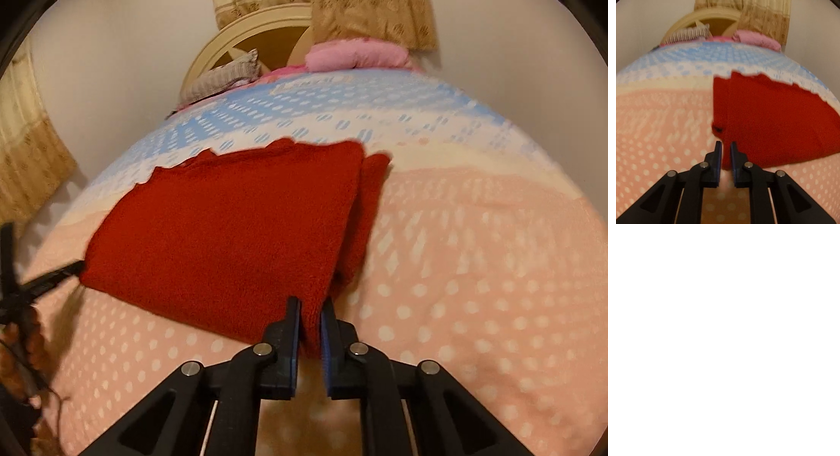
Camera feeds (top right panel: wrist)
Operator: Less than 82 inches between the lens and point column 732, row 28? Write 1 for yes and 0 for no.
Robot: 1
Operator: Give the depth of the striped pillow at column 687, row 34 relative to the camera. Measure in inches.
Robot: 40.6 inches
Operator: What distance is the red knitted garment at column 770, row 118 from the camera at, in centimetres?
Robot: 17.3 centimetres
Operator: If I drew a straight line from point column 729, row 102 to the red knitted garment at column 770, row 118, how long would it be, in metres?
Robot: 0.079 metres
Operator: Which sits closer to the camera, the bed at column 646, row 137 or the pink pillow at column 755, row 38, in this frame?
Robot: The bed
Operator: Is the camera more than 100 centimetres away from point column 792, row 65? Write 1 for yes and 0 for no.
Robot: 0
